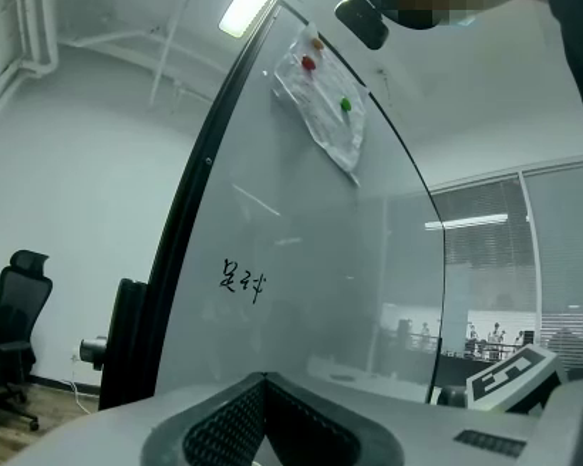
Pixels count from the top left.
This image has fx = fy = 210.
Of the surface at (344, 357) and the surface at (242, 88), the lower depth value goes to the surface at (242, 88).
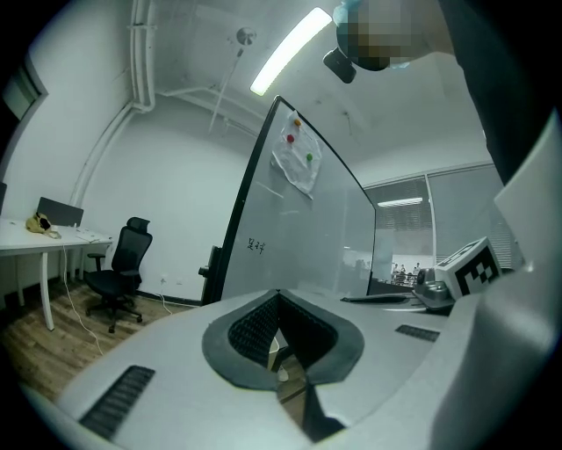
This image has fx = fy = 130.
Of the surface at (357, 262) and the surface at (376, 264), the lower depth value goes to the surface at (357, 262).
